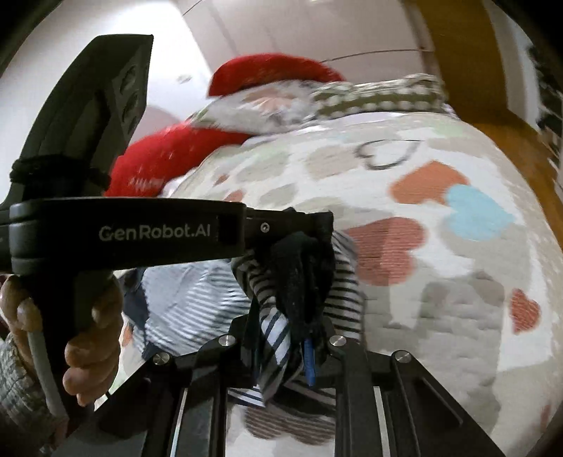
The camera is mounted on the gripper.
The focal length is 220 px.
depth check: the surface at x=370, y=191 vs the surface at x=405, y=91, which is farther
That's the surface at x=405, y=91.

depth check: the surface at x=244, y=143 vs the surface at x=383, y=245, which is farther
That's the surface at x=244, y=143.

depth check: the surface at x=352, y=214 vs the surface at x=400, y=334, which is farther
That's the surface at x=352, y=214.

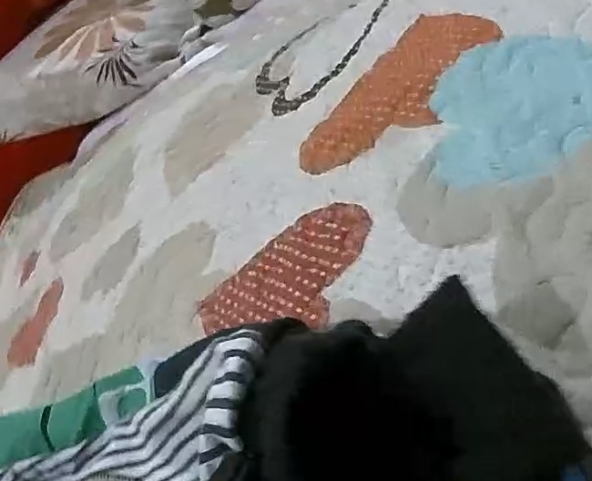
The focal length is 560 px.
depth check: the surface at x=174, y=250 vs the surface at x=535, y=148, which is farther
That's the surface at x=174, y=250.

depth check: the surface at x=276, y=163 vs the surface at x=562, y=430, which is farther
That's the surface at x=276, y=163.

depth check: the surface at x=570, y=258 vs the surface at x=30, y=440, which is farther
That's the surface at x=30, y=440.

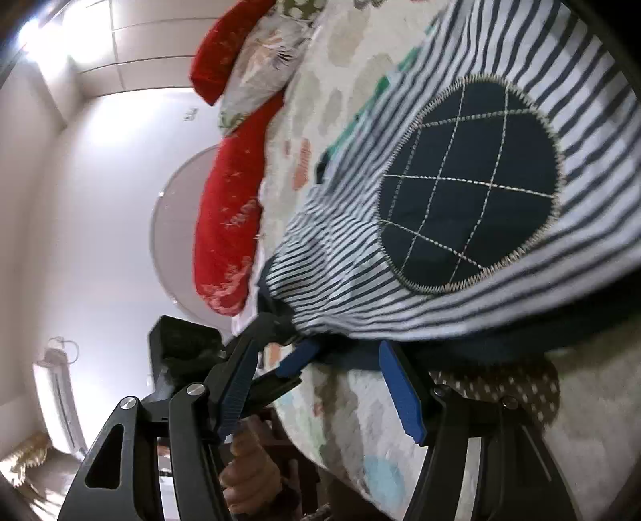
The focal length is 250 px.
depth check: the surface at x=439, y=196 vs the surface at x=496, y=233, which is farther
That's the surface at x=439, y=196.

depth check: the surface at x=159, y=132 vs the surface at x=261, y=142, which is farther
That's the surface at x=159, y=132.

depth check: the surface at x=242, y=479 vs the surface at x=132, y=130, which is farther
That's the surface at x=132, y=130.

